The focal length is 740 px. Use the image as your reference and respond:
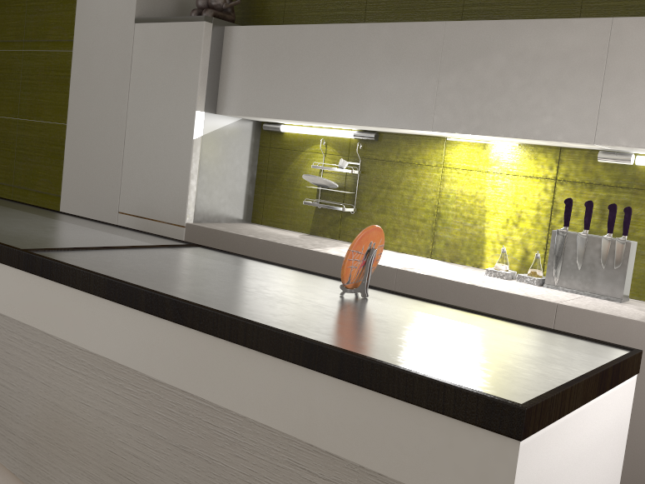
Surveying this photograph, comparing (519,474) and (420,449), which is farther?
(420,449)

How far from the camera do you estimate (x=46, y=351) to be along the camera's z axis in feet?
7.66

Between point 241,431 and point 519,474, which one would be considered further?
point 241,431

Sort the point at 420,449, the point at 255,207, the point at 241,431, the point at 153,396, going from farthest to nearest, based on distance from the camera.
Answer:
the point at 255,207 > the point at 153,396 > the point at 241,431 > the point at 420,449

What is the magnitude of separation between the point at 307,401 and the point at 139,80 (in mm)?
2819

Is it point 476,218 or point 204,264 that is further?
point 476,218

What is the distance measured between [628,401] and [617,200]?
53.0 inches

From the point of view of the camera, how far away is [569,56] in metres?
2.57

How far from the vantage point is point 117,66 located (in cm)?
393

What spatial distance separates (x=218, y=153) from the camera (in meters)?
3.72

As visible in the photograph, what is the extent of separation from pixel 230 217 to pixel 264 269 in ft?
5.56

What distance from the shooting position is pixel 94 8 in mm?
4047

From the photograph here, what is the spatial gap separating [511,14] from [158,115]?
1.78 meters

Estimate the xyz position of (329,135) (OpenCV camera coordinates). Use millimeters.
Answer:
(37, -523, 3614)

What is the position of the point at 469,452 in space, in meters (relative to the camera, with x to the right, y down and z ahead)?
(0.24, 0.34, 1.21)

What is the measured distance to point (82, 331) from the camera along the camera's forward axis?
1863 millimetres

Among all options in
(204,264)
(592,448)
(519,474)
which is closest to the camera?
(519,474)

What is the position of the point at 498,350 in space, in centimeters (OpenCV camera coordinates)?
(36, 22, 152)

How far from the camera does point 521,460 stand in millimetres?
1168

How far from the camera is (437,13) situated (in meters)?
3.27

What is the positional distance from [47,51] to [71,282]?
9.55 ft

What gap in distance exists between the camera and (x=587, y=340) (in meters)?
1.72

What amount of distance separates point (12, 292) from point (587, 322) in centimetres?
178
